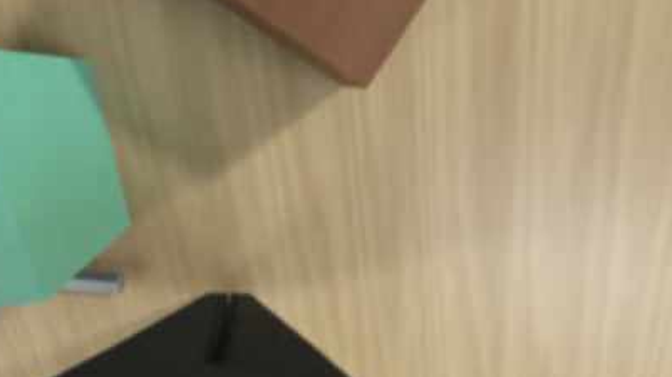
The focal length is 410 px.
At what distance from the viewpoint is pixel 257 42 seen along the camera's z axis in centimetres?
9.1

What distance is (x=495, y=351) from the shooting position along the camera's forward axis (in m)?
0.117

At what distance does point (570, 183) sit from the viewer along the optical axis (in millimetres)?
107

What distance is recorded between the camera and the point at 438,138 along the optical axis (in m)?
0.100

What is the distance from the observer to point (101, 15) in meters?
0.085

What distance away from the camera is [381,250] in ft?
0.347

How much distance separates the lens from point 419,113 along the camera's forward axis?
0.323ft

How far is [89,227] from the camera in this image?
0.076 metres

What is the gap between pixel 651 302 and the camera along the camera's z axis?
118 millimetres
